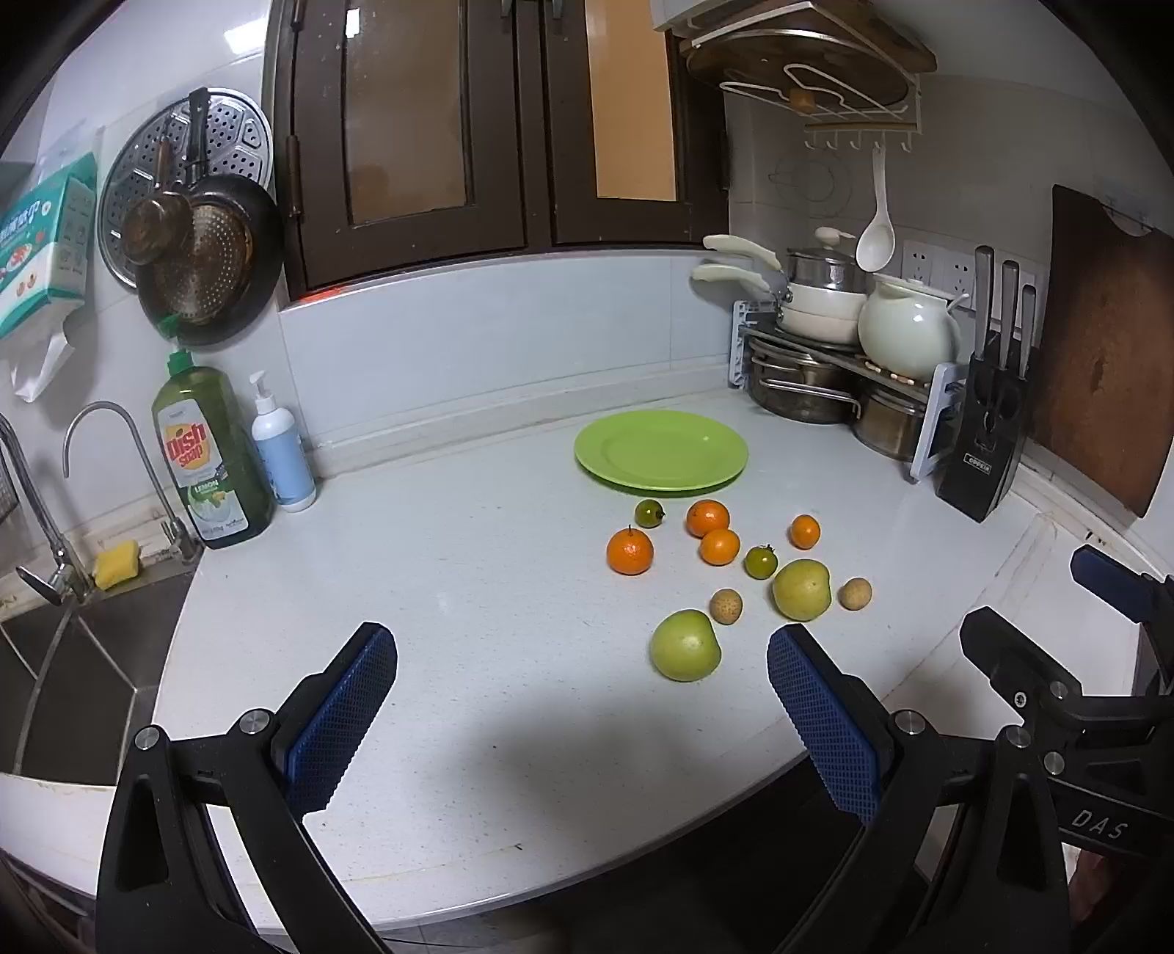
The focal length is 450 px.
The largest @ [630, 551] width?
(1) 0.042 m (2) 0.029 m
(1) 0.042 m
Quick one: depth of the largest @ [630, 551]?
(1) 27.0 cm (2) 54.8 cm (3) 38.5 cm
(3) 38.5 cm
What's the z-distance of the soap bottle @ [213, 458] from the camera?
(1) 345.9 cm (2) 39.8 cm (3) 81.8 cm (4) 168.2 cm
(2) 39.8 cm
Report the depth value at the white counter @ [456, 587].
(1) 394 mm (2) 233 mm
(1) 394 mm
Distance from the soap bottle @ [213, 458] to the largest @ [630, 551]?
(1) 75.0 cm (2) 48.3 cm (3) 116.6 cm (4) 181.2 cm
(2) 48.3 cm
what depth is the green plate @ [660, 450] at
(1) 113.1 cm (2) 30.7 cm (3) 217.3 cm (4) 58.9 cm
(4) 58.9 cm
